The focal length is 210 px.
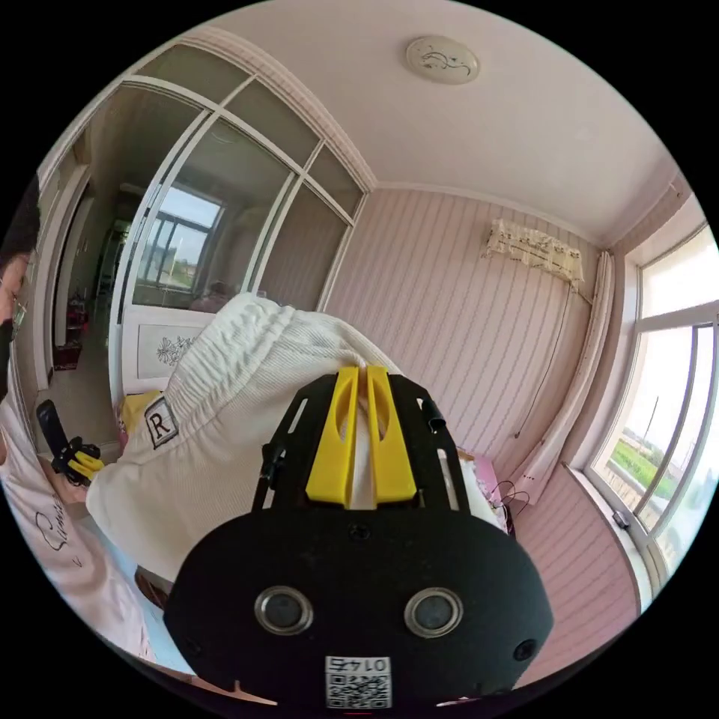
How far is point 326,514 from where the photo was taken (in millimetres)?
48
